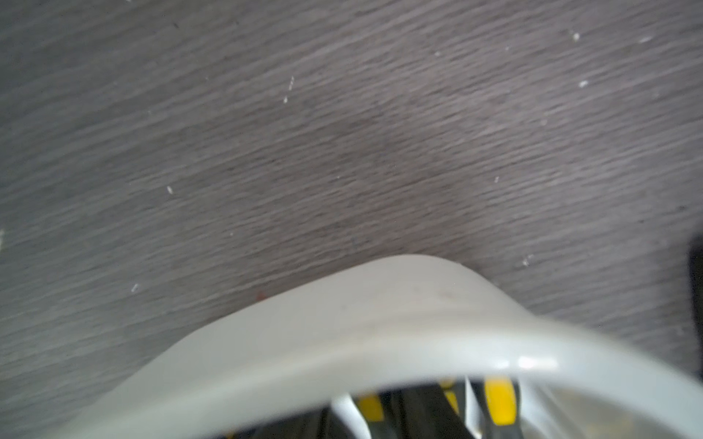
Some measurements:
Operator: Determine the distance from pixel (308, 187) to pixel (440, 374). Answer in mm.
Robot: 68 millimetres
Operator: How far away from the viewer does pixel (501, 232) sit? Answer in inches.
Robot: 3.4 inches
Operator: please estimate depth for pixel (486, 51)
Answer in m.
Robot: 0.079 metres
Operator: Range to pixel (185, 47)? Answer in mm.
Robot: 83 millimetres
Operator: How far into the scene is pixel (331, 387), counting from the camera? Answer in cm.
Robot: 6.9 centimetres
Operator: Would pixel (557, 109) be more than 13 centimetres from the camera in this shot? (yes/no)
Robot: no
